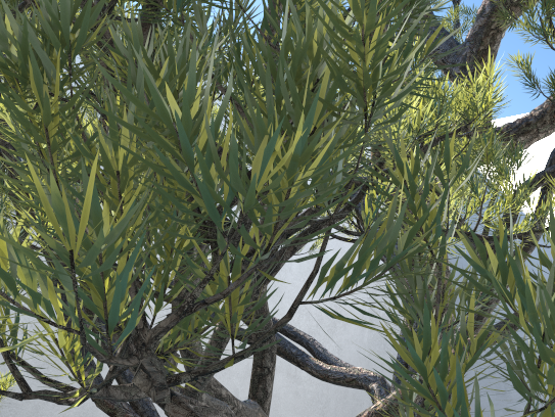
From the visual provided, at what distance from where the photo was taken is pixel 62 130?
0.29 metres

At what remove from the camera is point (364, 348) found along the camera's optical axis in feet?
19.3

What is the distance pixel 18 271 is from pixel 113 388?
213mm

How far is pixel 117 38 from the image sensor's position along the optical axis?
1.23ft

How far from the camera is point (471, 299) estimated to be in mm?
339

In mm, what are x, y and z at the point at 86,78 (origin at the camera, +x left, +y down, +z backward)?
(120, -81, -593)

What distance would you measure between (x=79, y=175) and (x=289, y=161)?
0.06m

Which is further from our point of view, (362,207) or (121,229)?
(362,207)

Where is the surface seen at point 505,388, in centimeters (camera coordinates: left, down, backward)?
(-145, 114, -561)

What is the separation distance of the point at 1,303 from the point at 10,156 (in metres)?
1.27

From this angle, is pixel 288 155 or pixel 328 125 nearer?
pixel 288 155

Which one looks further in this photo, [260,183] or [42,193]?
[260,183]

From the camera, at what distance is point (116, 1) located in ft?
1.85

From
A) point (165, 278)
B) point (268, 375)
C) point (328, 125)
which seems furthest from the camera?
point (268, 375)

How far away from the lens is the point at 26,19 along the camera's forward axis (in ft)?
0.97

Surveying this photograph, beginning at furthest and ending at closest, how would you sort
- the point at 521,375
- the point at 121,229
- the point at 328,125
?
the point at 521,375 → the point at 328,125 → the point at 121,229

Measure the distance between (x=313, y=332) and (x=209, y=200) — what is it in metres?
5.46

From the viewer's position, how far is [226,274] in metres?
0.29

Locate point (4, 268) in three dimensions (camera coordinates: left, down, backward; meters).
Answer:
(0.06, 0.01, -0.22)

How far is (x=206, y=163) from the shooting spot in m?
0.23

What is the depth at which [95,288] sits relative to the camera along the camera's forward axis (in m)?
0.26

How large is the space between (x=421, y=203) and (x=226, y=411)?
530 mm

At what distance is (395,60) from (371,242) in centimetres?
6
